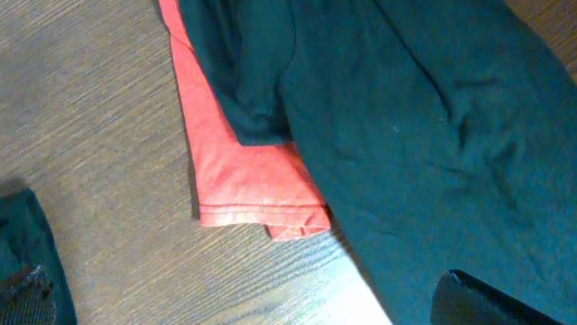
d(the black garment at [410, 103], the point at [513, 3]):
15 cm
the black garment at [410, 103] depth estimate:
30 cm
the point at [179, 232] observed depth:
30 cm
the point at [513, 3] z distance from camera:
35 cm
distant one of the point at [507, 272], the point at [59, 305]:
The point at [507, 272]
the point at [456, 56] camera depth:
30 cm
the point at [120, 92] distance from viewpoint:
30 cm
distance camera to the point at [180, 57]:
30 cm
